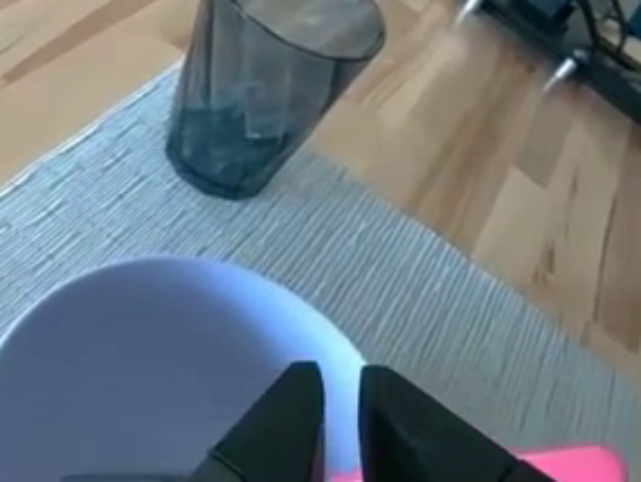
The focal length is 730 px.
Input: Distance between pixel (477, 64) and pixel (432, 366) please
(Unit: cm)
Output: 35.0 cm
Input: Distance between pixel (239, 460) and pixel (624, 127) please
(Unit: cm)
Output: 72.9 cm
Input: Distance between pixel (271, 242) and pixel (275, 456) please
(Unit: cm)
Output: 34.0 cm
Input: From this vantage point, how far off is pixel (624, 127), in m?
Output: 0.724 m
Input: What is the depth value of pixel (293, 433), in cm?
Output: 7.9 cm
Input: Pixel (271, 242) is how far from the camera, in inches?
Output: 16.2 in
